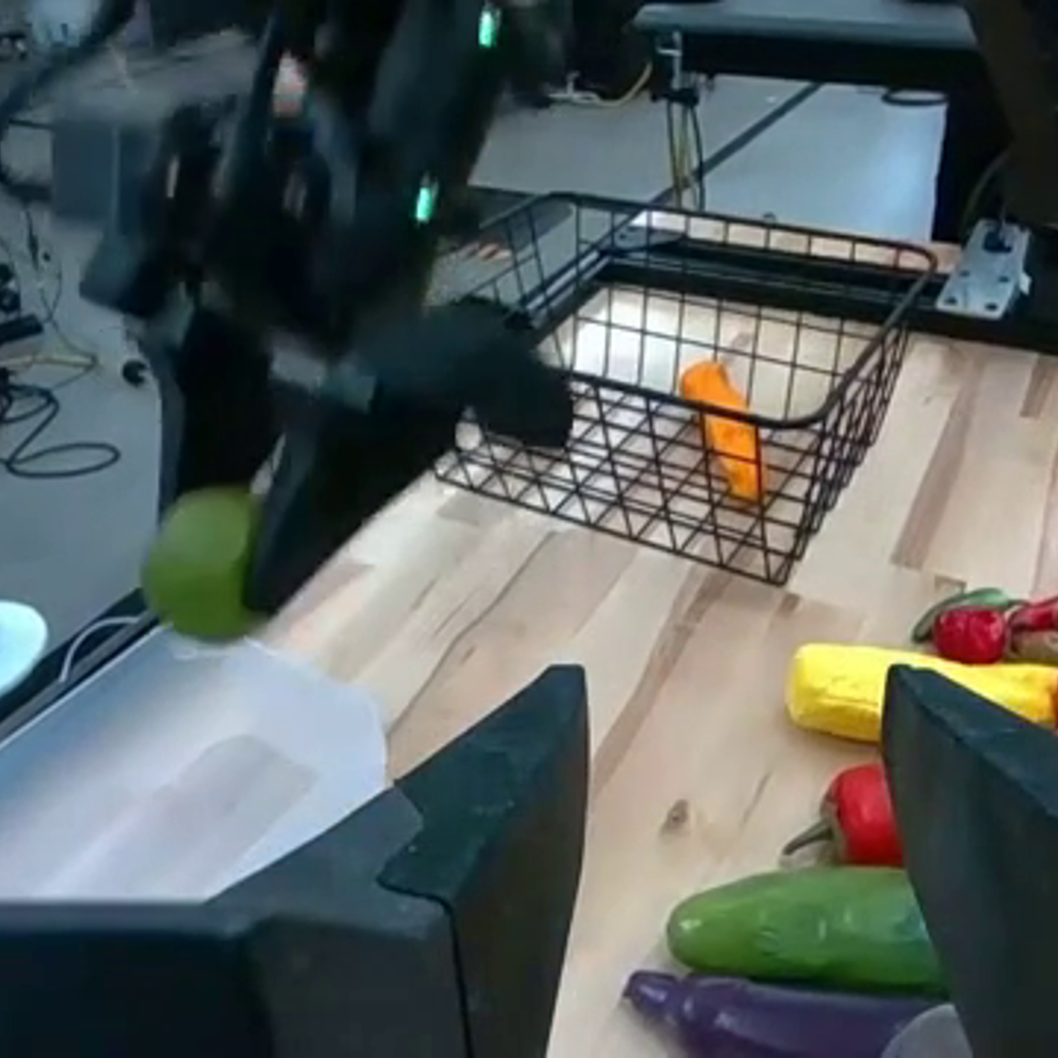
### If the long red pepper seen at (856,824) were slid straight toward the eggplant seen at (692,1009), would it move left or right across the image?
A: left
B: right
A

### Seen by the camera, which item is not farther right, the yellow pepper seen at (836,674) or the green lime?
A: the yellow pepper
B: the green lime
B

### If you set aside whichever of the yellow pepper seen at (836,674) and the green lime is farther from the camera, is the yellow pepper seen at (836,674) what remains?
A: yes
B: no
B

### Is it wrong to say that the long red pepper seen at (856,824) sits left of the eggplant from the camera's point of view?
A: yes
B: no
A

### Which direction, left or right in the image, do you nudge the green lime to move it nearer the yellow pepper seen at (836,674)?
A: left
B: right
B

